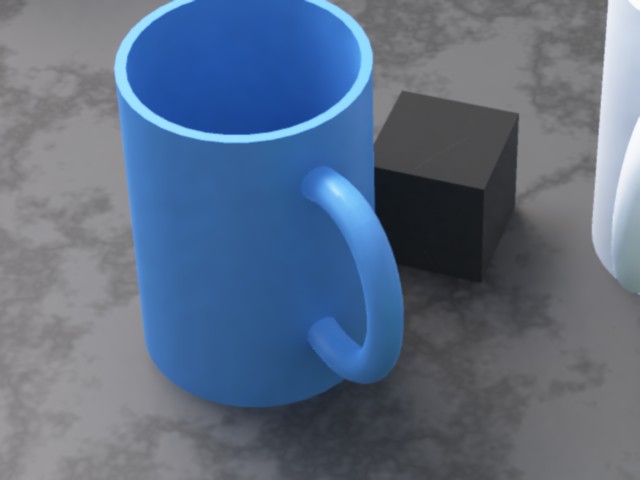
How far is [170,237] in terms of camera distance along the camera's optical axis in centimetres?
60.7

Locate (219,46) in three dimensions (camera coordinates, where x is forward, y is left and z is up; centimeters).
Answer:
(63.6, 2.9, 5.6)

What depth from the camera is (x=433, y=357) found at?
654 mm

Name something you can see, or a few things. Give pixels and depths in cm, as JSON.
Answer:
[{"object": "mug", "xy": [257, 201], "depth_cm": 58.9}]

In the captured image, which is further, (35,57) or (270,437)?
(35,57)

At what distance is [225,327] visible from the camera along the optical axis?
2.036 feet

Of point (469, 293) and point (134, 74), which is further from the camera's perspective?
point (469, 293)

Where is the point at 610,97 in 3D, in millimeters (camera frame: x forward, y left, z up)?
(643, -85, 42)

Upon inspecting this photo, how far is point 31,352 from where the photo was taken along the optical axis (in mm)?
660

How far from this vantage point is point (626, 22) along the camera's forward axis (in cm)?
61.8

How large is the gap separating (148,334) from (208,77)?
0.255 feet

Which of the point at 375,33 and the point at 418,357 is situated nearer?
the point at 418,357

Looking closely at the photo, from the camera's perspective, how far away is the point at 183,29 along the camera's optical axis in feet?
2.055

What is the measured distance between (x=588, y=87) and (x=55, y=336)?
206 mm

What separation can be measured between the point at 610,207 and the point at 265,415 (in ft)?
0.402

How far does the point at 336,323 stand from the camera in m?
0.627

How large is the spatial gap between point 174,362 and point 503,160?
0.118 m

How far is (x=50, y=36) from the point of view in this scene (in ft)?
2.554
